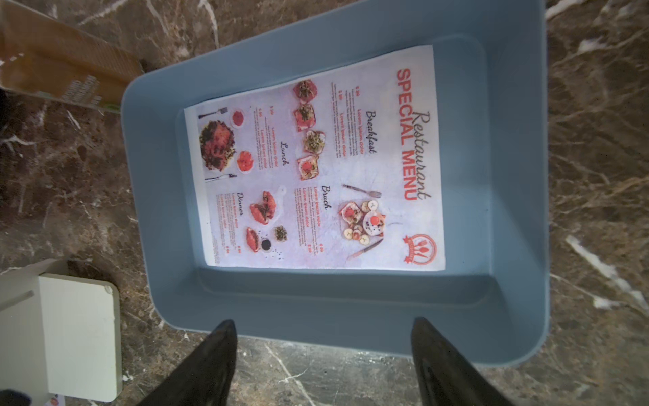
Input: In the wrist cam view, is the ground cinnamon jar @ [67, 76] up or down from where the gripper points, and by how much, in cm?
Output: 9.0 up
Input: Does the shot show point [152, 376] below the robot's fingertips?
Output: yes
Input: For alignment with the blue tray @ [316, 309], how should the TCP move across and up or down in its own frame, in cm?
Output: 0.6 to the left, then 6.3 down
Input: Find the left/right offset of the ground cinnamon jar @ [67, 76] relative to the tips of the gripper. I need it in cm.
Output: 18.9 to the left
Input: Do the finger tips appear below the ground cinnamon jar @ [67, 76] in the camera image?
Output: yes
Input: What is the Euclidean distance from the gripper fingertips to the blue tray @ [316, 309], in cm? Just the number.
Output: 8.8
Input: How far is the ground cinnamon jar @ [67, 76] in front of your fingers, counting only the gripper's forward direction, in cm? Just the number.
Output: 12.2
